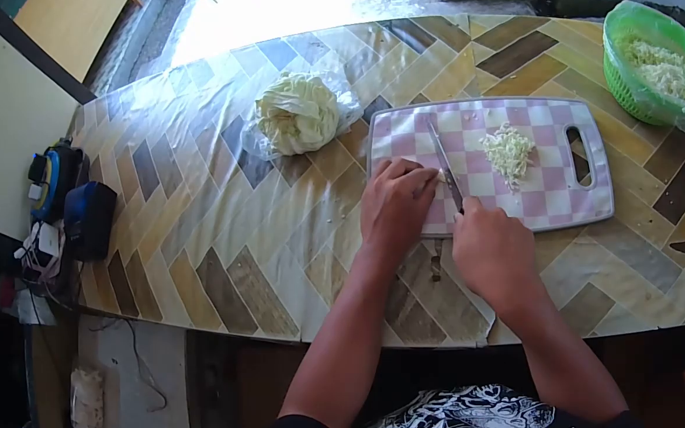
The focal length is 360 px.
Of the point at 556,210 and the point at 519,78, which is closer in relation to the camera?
the point at 556,210

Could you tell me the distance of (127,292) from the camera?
0.61 meters

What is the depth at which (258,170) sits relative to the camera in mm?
604

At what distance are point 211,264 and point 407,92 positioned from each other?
0.43 m

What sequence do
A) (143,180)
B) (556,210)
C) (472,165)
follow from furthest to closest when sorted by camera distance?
(143,180) > (472,165) > (556,210)

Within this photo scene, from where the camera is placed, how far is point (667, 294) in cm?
35.0

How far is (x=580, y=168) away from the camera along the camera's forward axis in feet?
1.48

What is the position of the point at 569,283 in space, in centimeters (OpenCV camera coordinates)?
(29.8, 9.3, 40.3)

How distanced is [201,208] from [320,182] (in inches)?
9.16

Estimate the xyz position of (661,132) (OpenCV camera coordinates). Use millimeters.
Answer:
(535, -152, 424)

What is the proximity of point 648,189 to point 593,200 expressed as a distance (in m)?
0.12

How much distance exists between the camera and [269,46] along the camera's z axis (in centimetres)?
71.7

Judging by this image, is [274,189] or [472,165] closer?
[472,165]

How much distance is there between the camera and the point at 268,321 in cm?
51.0

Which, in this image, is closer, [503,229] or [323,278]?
[503,229]

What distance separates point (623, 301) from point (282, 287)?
1.618ft

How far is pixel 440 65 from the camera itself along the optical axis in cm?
57.6

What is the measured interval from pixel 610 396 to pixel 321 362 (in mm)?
341

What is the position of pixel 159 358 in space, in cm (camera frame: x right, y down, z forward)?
(-47.0, 34.0, 75.8)

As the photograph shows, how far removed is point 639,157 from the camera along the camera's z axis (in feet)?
1.39

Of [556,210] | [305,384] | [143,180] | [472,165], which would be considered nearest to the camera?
[305,384]

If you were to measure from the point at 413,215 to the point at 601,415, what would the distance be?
34.2cm

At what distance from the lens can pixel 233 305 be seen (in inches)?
20.94
